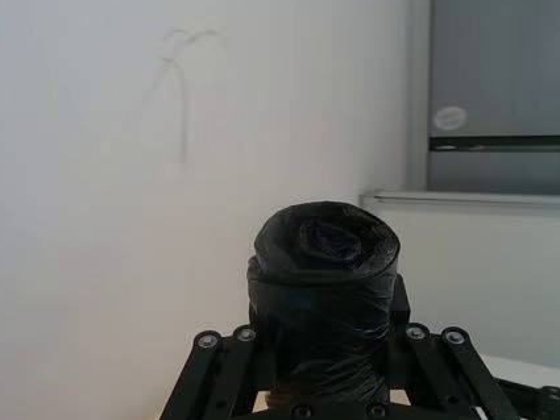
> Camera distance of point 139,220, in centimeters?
49.0
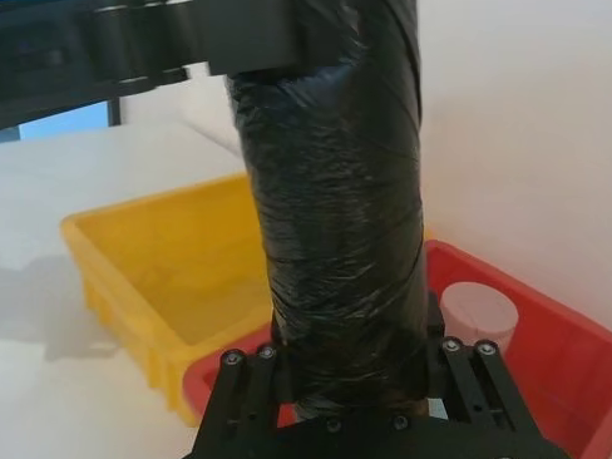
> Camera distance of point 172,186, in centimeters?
56.4
